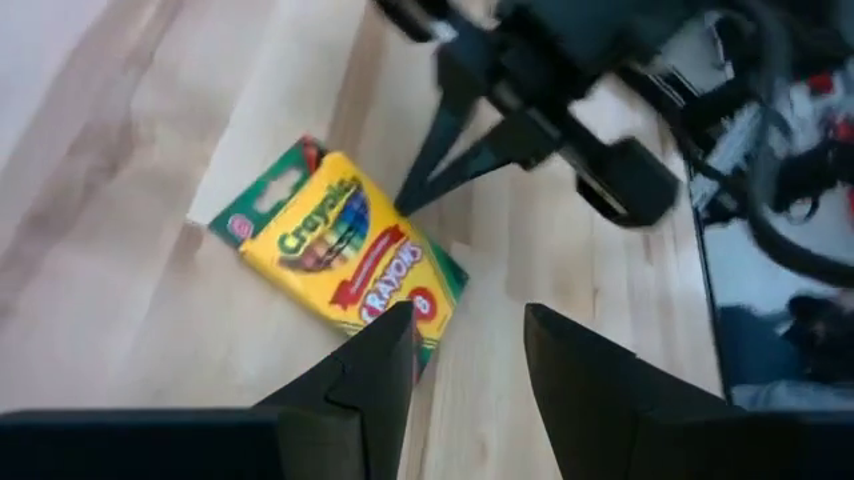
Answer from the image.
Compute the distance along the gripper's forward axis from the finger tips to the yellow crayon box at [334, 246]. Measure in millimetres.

89 millimetres

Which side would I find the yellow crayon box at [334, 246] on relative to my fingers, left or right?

left

